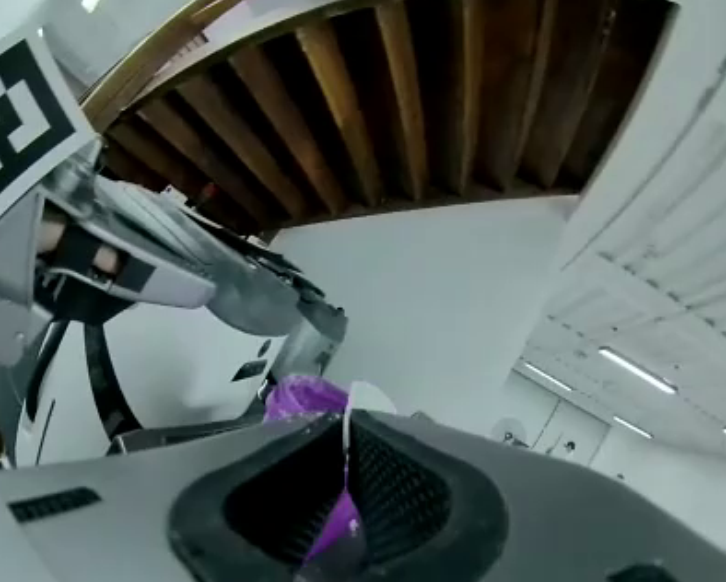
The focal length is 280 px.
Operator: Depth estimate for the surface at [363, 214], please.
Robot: Maybe 176.5 centimeters.
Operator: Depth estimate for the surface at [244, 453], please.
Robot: Maybe 7.1 centimeters.
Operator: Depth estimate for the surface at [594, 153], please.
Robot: Maybe 119.2 centimeters.
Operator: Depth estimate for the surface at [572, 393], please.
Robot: Maybe 441.8 centimeters.
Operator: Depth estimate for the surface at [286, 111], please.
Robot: Maybe 108.5 centimeters.
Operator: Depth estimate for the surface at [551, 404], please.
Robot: Maybe 481.1 centimeters.
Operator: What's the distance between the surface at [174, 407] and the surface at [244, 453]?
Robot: The distance is about 54.5 centimeters.
